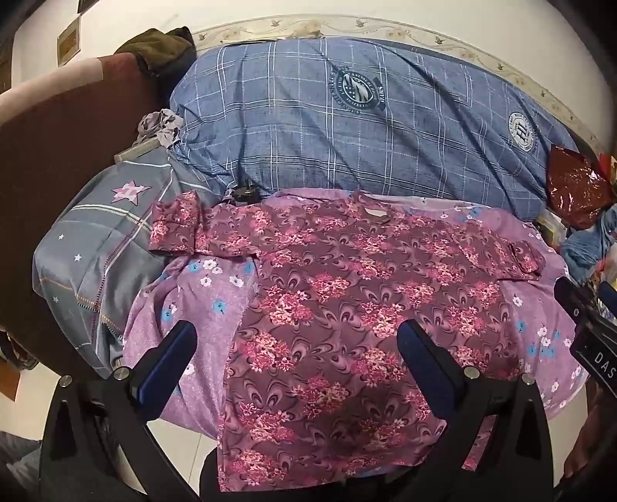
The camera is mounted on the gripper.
1. From where this photo was taken, how far away is the point at (373, 259)?
15.6 inches
2. What's the depth of the point at (359, 284) in this frame?
13.9 inches
3. What depth does the camera see the point at (435, 402) at?
2.5 inches
4. What distance is the point at (355, 428) from the camera at?
8.5 inches
5. How far is the point at (145, 307) from me, looking through this camera?
11.7 inches
